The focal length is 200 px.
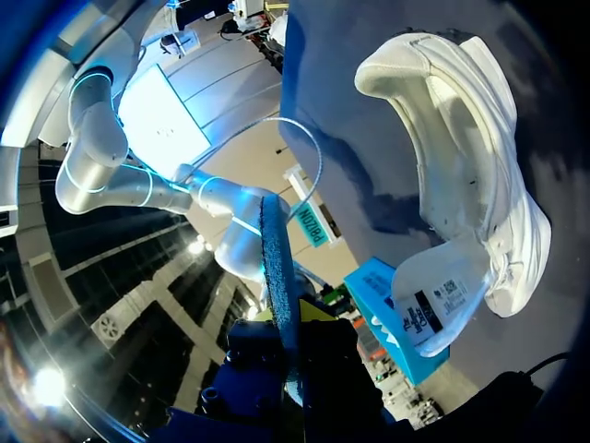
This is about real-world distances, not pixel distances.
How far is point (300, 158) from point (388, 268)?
56.2 centimetres

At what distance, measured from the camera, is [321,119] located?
41.5 cm

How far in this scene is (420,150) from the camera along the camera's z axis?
0.117m

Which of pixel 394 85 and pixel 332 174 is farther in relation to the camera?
pixel 332 174

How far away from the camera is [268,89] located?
67.51 inches

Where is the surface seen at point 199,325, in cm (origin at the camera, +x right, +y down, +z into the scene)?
(-263.6, 278.3, 450.7)

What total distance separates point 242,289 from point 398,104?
760.0 cm

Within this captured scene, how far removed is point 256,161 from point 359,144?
1.780 metres

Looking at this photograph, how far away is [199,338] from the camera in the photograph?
4.245 meters

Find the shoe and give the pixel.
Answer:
(461, 184)

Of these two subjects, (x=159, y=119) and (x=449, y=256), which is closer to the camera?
(x=449, y=256)

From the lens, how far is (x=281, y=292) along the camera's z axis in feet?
0.229

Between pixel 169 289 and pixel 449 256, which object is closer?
pixel 449 256

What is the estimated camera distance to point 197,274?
5.470 m

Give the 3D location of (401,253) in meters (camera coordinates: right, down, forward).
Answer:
(0.270, 0.068, 0.431)

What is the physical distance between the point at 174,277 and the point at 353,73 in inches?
226.47

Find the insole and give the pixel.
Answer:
[277,268]

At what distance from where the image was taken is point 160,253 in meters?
4.454

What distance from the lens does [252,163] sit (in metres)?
1.959
